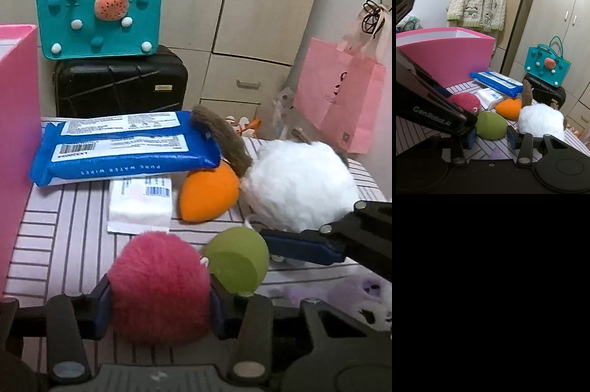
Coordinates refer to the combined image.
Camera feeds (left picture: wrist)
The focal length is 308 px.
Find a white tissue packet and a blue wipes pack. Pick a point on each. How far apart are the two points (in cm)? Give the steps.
White tissue packet: pixel (141, 202), depth ≈ 19.1 cm
Blue wipes pack: pixel (129, 147), depth ≈ 19.7 cm
Difference across the image ≈ 3.7 cm
Depth difference = 19.7 - 19.1 = 0.6 cm
Total distance = sqrt(difference across the image^2 + depth difference^2) = sqrt(3.7^2 + 0.6^2) = 3.7 cm
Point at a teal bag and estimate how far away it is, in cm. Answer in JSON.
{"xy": [100, 21], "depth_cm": 61.3}
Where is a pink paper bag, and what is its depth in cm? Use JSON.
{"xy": [346, 96], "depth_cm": 65.8}
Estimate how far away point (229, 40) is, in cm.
88.1
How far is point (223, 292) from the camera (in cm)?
12.1
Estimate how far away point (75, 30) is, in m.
0.616
